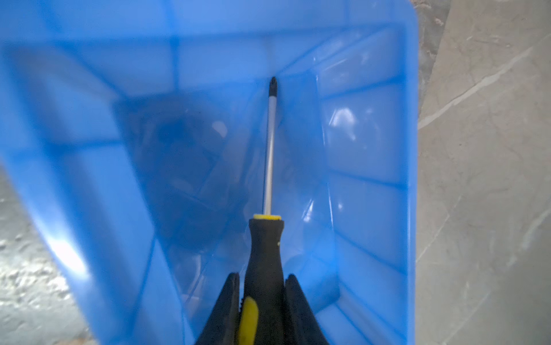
- the spot at pixel (172, 253) distance from viewpoint: 10.4 centimetres
- which farther the spot at pixel (167, 253) or the spot at pixel (295, 178): The spot at pixel (295, 178)
- which farther the spot at pixel (395, 254) or the spot at pixel (452, 58): The spot at pixel (452, 58)
- the spot at pixel (52, 272) depth estimate: 8.9 centimetres
- camera-to-spot at pixel (196, 278) distance: 11.6 centimetres
